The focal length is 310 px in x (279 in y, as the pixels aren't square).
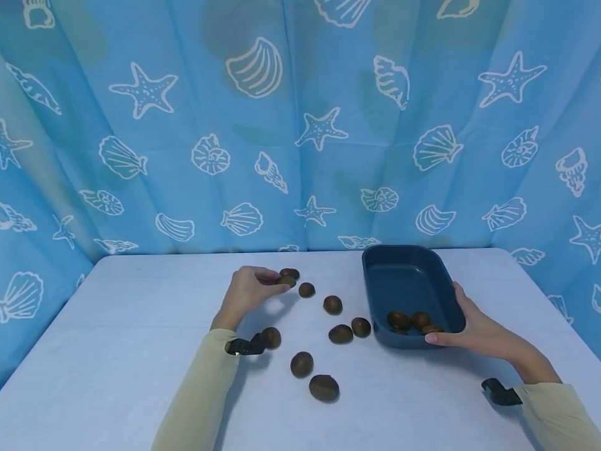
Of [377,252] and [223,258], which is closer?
[377,252]

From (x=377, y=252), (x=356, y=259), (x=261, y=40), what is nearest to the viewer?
(x=261, y=40)

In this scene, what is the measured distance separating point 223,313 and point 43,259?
0.39 metres

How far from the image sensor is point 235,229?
0.72 metres

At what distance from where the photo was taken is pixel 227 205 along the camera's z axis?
684mm

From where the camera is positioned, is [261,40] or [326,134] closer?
[261,40]

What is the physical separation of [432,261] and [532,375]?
0.30 m

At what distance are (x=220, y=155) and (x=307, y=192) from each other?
0.19m

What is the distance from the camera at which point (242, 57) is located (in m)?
0.48

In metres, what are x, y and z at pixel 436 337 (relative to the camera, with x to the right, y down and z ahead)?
(0.214, 0.195, 0.486)

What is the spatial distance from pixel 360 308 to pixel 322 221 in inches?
8.95

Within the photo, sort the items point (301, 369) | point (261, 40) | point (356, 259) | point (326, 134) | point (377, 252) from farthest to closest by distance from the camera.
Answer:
point (356, 259) > point (377, 252) > point (326, 134) > point (301, 369) > point (261, 40)

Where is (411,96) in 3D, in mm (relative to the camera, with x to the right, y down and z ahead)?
(186, -240, 519)

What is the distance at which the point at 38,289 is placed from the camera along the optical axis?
583mm

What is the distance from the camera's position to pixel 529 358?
0.43 meters

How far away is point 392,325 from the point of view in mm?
575

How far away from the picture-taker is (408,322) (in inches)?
22.75

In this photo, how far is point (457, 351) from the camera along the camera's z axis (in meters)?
0.53

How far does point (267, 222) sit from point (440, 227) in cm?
40.2

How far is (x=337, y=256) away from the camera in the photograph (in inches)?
30.04

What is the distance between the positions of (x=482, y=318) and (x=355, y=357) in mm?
218

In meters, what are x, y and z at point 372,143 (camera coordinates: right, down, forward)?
(0.135, -0.171, 0.584)

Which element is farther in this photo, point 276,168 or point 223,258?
point 223,258
